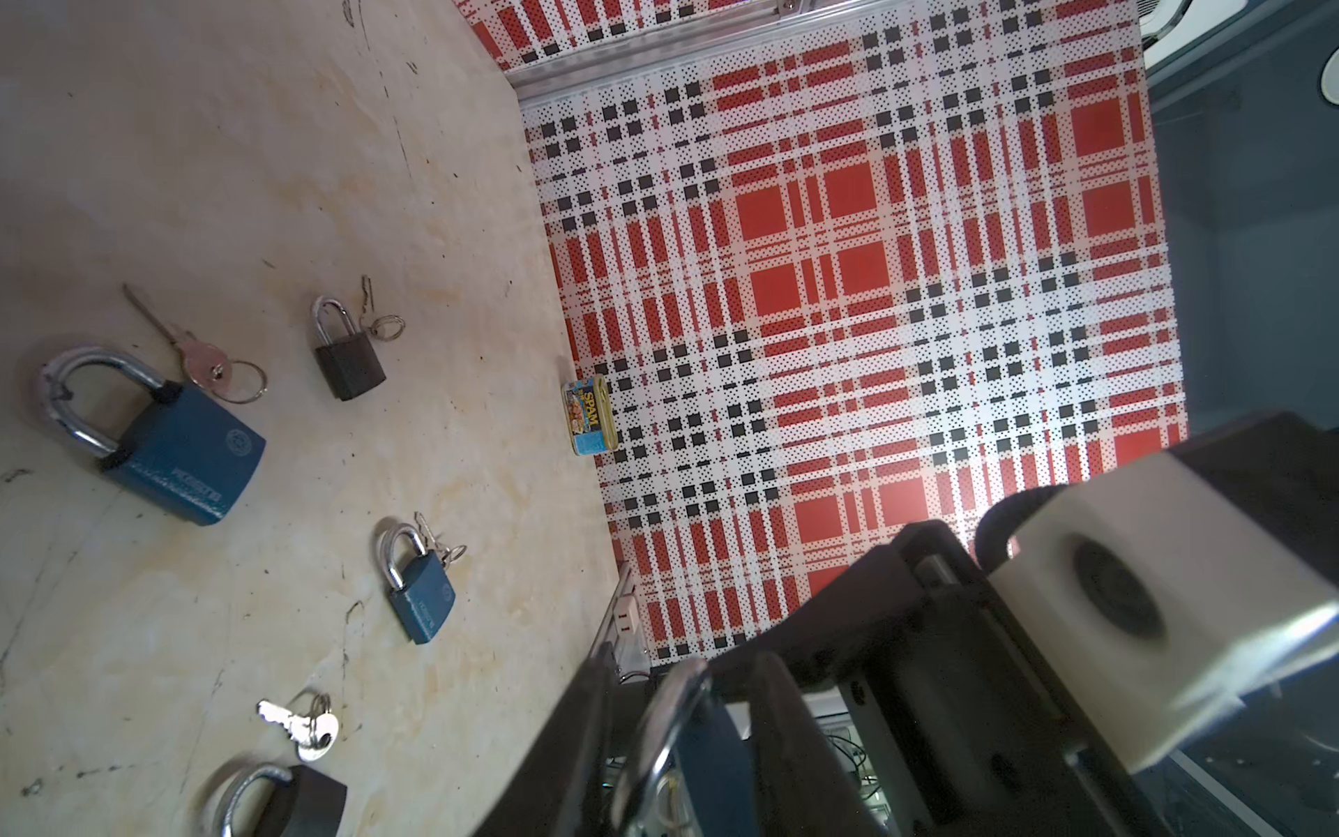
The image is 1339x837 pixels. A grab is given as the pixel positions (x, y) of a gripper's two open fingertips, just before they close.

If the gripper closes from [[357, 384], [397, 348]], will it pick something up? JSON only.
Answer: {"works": false, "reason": "finger_hits_object"}

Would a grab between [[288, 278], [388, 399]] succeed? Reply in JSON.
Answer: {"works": true}

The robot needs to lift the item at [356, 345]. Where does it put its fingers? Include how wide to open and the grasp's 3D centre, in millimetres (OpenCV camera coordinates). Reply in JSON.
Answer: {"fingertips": [[296, 394], [377, 331]], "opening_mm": 76, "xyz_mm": [-185, -29, 258]}

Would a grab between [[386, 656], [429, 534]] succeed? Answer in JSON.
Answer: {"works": true}

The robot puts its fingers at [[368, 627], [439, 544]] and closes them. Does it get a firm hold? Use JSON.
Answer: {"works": true}

